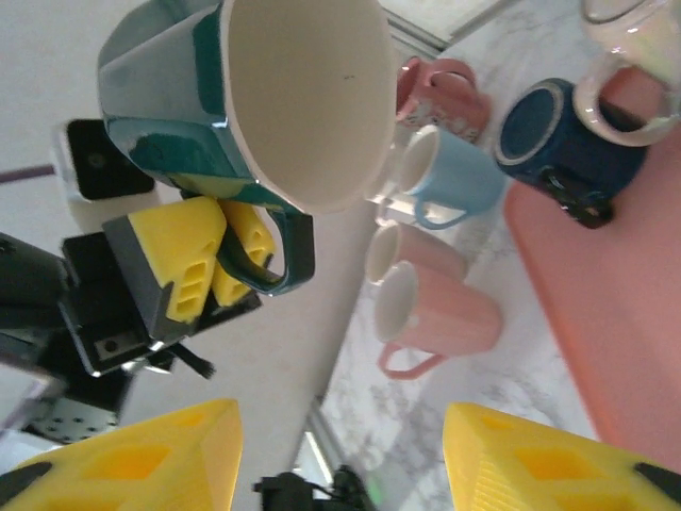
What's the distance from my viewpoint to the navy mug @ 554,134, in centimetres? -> 31.2 centimetres
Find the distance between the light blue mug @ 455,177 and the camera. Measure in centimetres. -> 45.9 centimetres
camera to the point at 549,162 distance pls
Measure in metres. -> 0.322 metres
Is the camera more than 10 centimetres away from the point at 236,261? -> yes
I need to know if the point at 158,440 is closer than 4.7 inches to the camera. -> yes
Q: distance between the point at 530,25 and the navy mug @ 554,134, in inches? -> 12.4 inches
